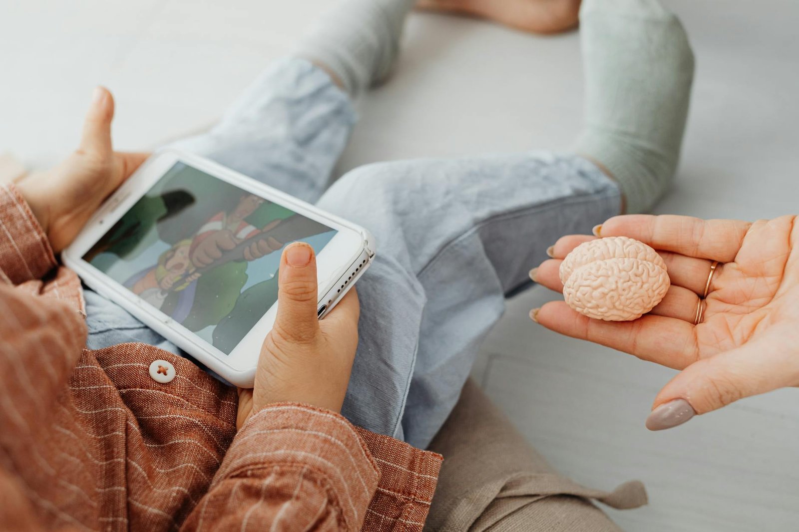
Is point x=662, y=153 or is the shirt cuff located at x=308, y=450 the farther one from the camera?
Point x=662, y=153
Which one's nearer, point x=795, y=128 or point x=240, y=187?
Point x=240, y=187
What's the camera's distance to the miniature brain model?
405 millimetres
